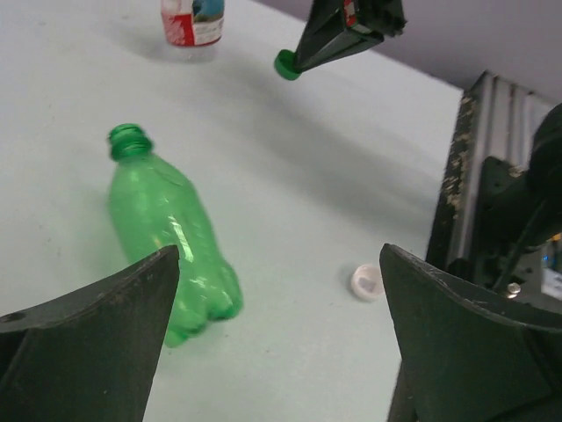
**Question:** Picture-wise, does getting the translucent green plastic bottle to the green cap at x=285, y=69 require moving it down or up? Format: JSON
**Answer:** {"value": "up"}

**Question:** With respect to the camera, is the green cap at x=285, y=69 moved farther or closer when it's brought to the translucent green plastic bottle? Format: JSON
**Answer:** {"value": "closer"}

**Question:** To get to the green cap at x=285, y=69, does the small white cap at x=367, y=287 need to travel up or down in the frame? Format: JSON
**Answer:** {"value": "up"}

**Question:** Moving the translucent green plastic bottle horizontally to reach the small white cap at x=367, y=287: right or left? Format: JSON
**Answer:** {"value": "right"}

